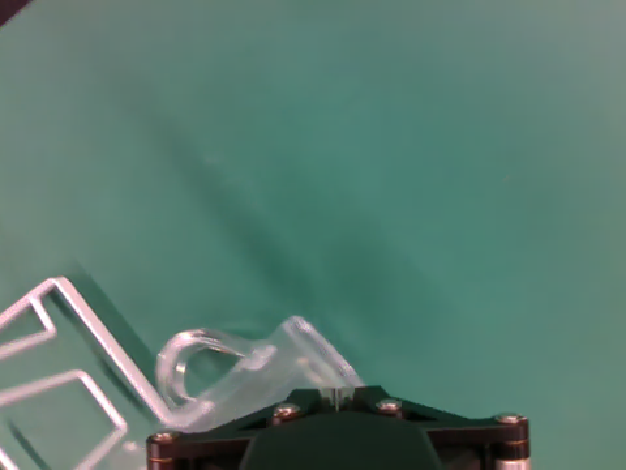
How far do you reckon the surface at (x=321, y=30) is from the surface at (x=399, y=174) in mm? 101
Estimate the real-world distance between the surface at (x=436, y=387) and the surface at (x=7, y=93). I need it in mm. 330
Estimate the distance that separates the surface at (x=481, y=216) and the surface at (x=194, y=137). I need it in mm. 188
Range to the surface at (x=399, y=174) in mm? 371
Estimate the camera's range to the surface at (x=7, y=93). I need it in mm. 382
